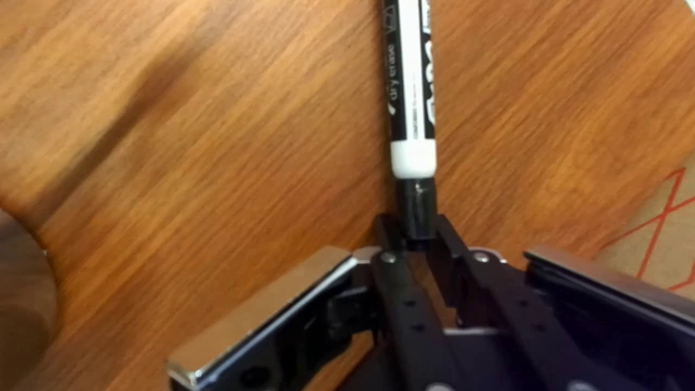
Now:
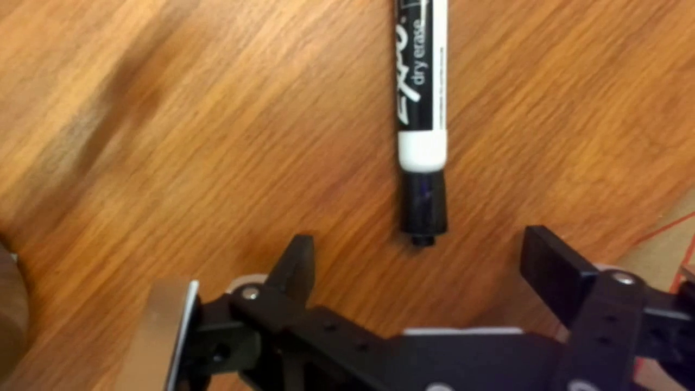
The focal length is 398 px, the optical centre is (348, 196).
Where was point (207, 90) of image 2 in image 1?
[234, 102]
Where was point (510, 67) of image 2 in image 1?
[499, 90]
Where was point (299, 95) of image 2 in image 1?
[317, 109]
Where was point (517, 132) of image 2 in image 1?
[505, 146]
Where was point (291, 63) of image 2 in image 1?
[311, 80]
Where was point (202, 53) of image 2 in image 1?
[232, 68]
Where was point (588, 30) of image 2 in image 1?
[563, 61]
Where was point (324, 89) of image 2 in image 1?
[340, 104]
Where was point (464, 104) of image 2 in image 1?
[460, 121]
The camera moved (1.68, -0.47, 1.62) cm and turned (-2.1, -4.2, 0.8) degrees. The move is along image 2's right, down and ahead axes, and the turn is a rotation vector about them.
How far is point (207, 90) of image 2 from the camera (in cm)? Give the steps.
In image 1: (234, 102)
Lens distortion: small
With the camera's turn undone = (234, 102) rotated by (2.1, 4.2, -0.8) degrees = (263, 90)
Disparity in x = 263 - 207 = 56 px
Pixels from centre = 263 - 348 = -85 px
Depth = (focal length * move right - pixels from centre * move ahead) / disparity = (398 * 1.68 - (-85) * 1.62) / 56 = (668.64 - (-137.7)) / 56 = 806.34 / 56 = 14.4 cm
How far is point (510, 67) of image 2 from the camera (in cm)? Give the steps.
In image 1: (499, 90)
Lens distortion: small
With the camera's turn undone = (499, 90) rotated by (2.1, 4.2, -0.8) degrees = (534, 68)
Disparity in x = 534 - 510 = 24 px
Pixels from centre = 534 - 348 = 186 px
Depth = (focal length * move right - pixels from centre * move ahead) / disparity = (398 * 1.68 - 186 * 1.62) / 24 = (668.64 - 301.32) / 24 = 367.32 / 24 = 15.3 cm
